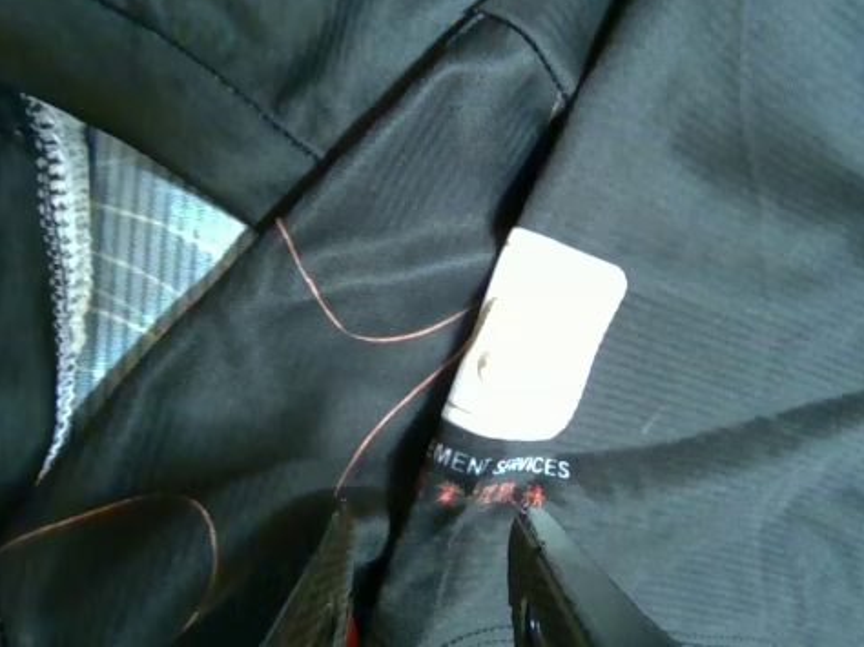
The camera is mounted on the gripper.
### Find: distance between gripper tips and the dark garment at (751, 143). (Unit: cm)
It measures 11.5 cm.

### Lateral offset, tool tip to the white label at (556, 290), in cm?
About 2.8 cm to the right.

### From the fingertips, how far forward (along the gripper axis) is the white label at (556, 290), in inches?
Approximately 2.0 in.

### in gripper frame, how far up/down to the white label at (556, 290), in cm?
Shift 2.0 cm up.

